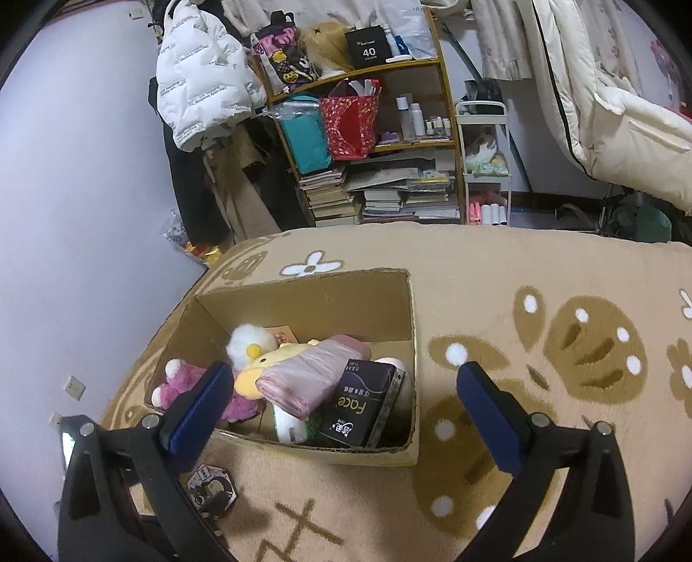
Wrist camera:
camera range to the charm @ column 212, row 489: 20.7 cm
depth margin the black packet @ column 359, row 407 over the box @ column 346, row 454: 3.3 cm
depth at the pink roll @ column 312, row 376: 19.2 cm
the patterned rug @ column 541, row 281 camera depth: 29.4 cm
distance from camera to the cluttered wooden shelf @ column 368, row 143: 87.4 cm
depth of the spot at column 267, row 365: 23.0 cm
